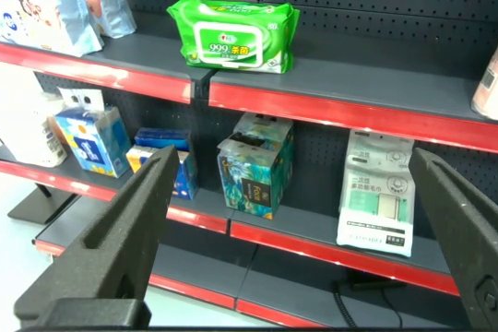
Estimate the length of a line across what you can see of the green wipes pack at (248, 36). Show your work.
Physical size ≈ 19.2 cm
Endpoints: (178, 32), (293, 39)
Size in pixels = √((293 - 178)² + (39 - 32)²) = 115 px
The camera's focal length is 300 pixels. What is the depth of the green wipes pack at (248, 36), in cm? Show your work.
Depth = focal length · physical size / size in pixels = 300 · 19.2 / 115 = 50.1 cm
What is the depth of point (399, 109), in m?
0.451
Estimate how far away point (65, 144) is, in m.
0.911
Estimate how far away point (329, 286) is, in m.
1.003
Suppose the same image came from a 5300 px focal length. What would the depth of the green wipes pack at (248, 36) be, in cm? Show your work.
Depth = focal length · physical size / size in pixels = 5300 · 19.2 / 115 = 884.9 cm
